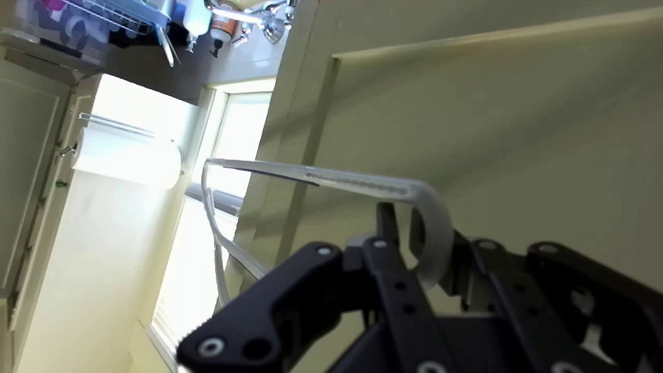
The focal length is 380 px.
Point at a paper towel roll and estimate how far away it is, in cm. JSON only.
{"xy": [123, 156], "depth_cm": 116.7}
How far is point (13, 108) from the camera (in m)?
1.667
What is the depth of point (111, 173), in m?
1.165
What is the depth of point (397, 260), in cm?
11.7
